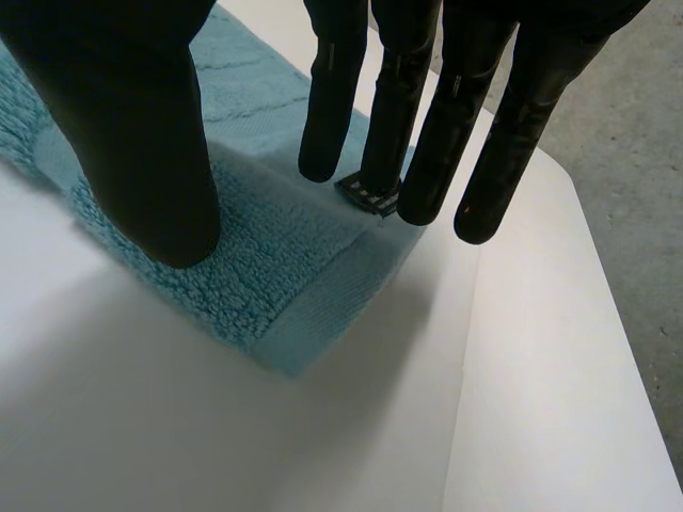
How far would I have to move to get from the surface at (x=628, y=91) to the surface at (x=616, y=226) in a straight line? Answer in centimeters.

about 19.9 centimetres

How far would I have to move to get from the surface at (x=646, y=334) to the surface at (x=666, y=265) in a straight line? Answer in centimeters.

about 13.4 centimetres

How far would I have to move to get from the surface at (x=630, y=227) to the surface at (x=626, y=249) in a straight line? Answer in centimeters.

about 3.7 centimetres

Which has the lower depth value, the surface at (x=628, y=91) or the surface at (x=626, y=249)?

the surface at (x=628, y=91)

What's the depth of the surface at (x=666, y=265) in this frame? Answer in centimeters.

about 63.8 centimetres

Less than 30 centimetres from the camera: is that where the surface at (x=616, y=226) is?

no

